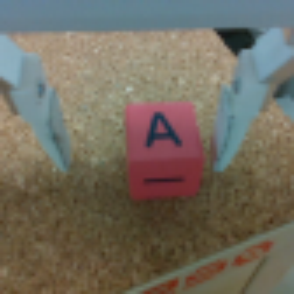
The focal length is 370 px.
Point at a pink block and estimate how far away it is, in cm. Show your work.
Pixel: (162, 152)
Edge pixels: (164, 103), (164, 194)
Size in the image = 194 - 103 = 91 px
Physical size ≈ 4.3 cm
Depth = focal length × physical size / size in the image = 370 × 4.3 / 91 = 17.5 cm
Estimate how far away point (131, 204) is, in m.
0.181
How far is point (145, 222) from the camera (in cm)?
17.7
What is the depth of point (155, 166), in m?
0.172
